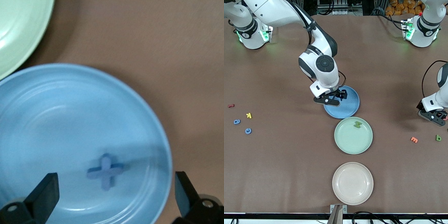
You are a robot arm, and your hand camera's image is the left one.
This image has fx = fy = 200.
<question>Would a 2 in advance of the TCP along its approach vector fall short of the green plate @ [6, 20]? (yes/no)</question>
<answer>no</answer>
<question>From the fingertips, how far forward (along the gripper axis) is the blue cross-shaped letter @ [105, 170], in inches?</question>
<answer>1.1 in</answer>
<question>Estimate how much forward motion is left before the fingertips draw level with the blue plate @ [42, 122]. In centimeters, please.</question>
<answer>3.8 cm</answer>
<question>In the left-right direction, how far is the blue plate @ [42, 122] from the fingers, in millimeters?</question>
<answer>76 mm left</answer>
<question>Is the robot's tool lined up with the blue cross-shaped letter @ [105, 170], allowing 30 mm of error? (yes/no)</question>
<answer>yes</answer>
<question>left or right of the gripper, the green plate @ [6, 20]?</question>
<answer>left</answer>
